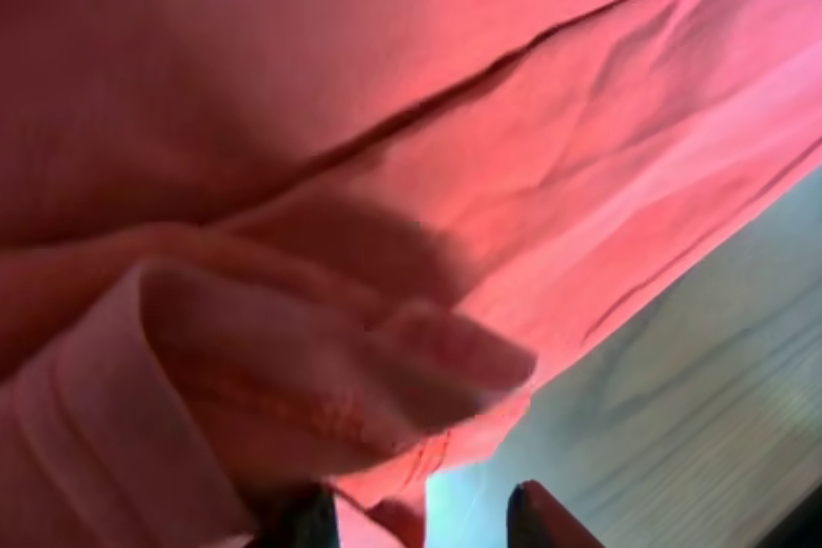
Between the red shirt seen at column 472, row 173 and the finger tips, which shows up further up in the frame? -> The red shirt seen at column 472, row 173
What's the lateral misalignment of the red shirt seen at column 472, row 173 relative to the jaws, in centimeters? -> Right: 1.1 cm
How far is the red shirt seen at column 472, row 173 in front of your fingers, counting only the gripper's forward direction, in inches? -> Roughly 1.9 in
